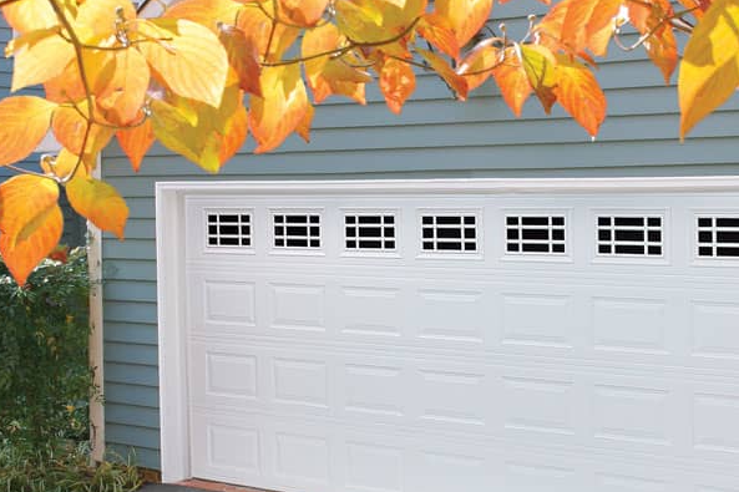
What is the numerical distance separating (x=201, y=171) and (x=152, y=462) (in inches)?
86.3

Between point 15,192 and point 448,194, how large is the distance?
736cm

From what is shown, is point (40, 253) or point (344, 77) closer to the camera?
point (40, 253)

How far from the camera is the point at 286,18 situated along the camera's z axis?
64.5 inches

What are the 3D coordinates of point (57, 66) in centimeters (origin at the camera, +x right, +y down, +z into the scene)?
(-31, -18, 144)

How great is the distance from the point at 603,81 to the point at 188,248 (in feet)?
12.0

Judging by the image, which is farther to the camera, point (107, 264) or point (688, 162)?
point (107, 264)

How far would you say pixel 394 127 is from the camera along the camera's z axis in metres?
8.87

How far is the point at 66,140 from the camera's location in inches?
58.7

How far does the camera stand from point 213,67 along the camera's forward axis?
1.38 meters

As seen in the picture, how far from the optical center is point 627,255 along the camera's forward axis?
307 inches

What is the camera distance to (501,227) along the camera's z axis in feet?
27.5

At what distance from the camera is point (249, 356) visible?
985cm

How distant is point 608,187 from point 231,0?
20.6ft

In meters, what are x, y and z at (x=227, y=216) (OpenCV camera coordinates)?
(-0.99, -0.21, 9.97)

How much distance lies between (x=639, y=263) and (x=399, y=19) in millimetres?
6146

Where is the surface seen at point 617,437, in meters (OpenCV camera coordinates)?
(1.40, 1.09, 7.85)

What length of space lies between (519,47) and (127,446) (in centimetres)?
878

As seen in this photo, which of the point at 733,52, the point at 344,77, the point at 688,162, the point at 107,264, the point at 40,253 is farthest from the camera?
the point at 107,264

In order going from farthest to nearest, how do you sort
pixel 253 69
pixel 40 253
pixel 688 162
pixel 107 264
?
pixel 107 264
pixel 688 162
pixel 253 69
pixel 40 253

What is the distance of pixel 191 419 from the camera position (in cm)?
1024

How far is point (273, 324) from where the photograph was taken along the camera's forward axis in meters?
9.68

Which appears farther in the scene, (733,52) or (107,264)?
(107,264)
